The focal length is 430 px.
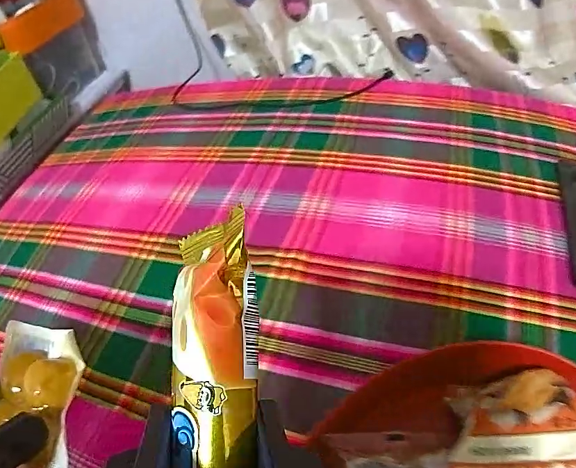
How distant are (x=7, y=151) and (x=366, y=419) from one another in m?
0.623

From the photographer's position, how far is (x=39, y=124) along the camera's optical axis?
1.989 feet

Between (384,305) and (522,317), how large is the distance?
0.106 meters

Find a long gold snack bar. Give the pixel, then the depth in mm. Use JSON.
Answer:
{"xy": [215, 429], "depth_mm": 95}

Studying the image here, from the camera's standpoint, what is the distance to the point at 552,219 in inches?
13.20

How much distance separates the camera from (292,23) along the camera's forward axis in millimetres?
607

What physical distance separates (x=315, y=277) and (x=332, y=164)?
0.144m

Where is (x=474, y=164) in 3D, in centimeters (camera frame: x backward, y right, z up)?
(-39.8, 18.9, 7.4)

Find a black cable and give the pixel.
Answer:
(281,107)

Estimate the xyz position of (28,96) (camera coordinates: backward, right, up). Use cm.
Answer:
(-58.2, -40.8, 24.4)

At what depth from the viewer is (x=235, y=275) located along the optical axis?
11.1 centimetres

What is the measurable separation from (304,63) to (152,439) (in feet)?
1.997

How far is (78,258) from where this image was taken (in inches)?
15.21

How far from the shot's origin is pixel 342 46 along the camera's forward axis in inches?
24.88

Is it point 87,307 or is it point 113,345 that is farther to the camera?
point 87,307

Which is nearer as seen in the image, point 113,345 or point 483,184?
point 113,345

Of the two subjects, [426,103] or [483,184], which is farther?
[426,103]

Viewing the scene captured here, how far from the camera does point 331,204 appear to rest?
0.381 metres

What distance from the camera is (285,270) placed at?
333mm
